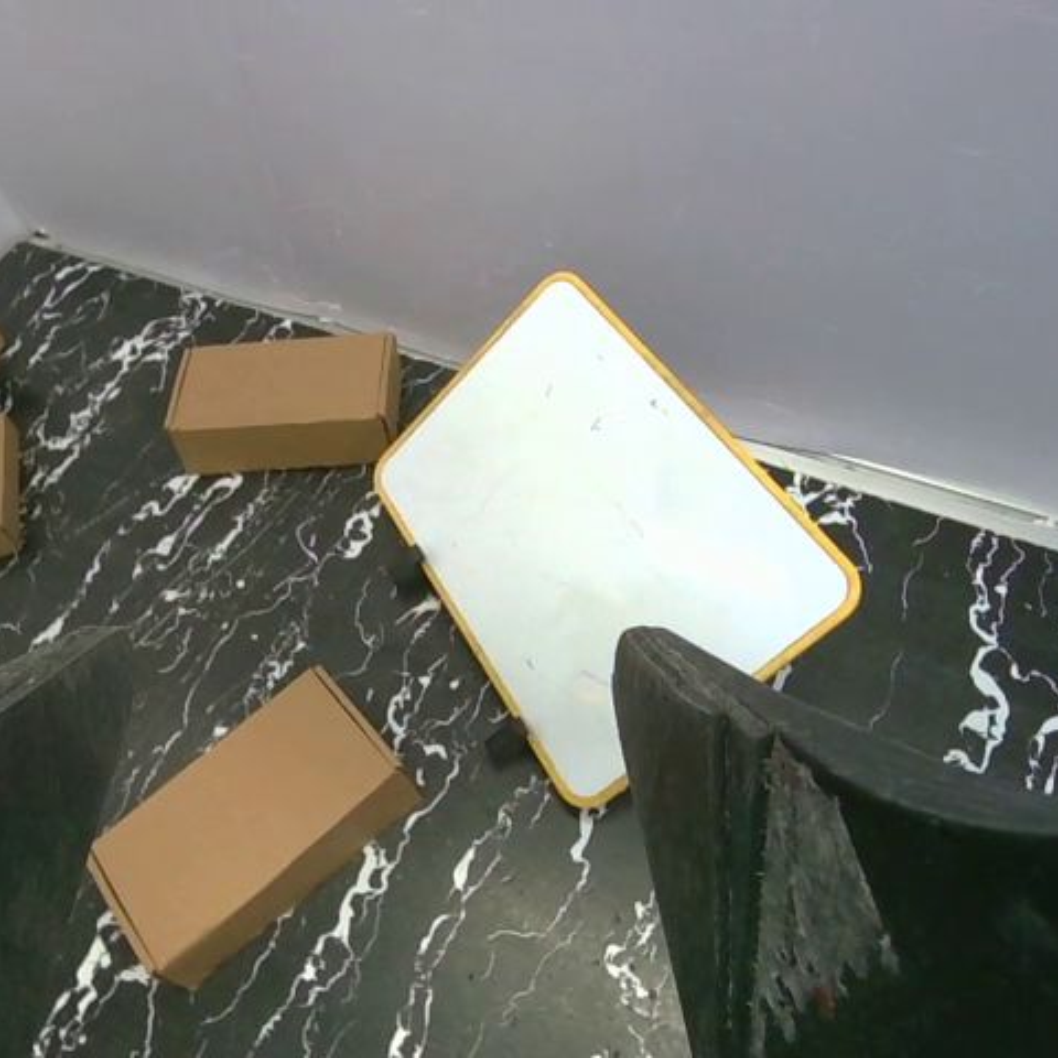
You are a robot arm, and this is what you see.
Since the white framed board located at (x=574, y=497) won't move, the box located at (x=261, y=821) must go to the right in the image to meet it.
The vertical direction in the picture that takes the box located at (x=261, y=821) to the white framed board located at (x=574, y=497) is up.
